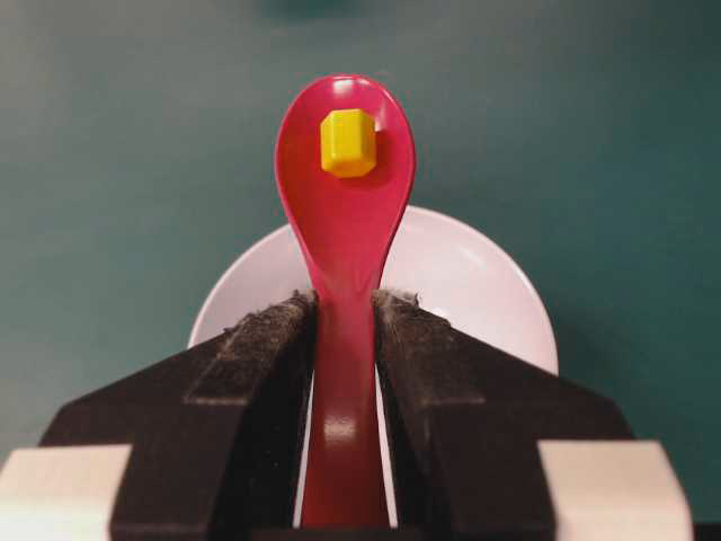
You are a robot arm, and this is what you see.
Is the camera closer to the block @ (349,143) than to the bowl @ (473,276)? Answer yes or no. Yes.
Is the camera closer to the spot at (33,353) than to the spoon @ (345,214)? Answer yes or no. No.
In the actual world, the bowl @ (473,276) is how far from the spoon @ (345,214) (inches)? 7.5 inches.
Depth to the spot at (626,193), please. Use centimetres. 40.2 centimetres.
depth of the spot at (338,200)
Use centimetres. 15.4 centimetres.
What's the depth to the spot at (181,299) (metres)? 0.396 metres.
